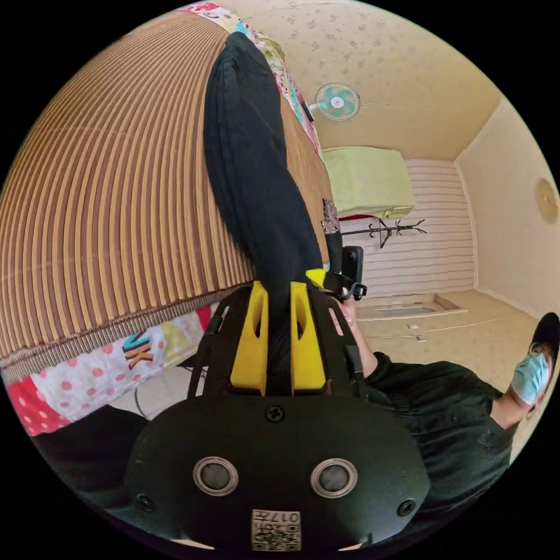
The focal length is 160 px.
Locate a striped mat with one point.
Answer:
(116, 175)

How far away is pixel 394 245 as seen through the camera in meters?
2.108

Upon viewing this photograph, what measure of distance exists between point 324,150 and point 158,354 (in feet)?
8.200

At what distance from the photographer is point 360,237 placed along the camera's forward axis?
2.280 m

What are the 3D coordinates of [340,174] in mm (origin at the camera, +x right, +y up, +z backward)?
(724, 1406, -1729)

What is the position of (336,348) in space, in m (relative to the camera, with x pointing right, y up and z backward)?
(0.026, -0.031, -0.075)

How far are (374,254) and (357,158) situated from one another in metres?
1.399

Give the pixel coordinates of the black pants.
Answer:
(251,169)

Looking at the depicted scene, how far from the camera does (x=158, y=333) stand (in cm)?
10.4

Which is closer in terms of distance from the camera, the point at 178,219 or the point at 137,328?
the point at 137,328

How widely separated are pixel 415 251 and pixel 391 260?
408 millimetres

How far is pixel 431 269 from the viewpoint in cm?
193.0

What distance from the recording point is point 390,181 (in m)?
1.590

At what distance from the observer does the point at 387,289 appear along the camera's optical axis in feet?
7.741

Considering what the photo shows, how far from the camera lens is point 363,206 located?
5.833 feet

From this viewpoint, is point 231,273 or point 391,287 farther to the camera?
point 391,287

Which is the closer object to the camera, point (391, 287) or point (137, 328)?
point (137, 328)

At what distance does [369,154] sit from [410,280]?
1.945 meters

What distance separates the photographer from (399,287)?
7.411 feet
